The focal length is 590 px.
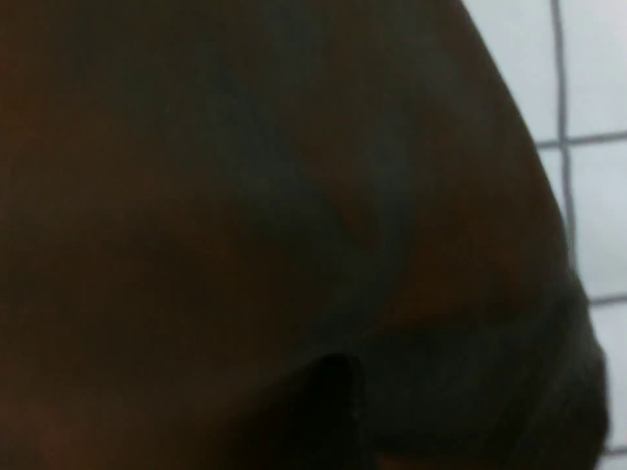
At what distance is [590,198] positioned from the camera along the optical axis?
143 millimetres

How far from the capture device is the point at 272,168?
0.427 ft

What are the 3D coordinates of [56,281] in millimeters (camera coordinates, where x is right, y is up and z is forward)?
(-54, -10, 123)

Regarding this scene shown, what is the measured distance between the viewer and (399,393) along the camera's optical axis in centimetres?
13.6

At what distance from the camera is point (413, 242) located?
136 millimetres

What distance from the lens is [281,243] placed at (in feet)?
0.428

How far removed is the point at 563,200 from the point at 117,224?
10.2 cm

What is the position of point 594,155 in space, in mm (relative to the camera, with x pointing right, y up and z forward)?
(65, 19, 142)

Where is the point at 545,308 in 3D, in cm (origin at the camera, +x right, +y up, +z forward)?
(5.5, -1.7, 14.2)

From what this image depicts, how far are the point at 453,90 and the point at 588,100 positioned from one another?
3.2 cm

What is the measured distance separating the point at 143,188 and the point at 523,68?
0.089m

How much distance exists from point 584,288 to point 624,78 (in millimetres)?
50

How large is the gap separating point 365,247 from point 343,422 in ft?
0.165

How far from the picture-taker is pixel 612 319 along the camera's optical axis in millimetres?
147

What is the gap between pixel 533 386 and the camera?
0.144 meters

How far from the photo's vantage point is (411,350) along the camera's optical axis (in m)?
0.136

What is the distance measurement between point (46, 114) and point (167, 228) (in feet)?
0.113

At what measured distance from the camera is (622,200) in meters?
0.144
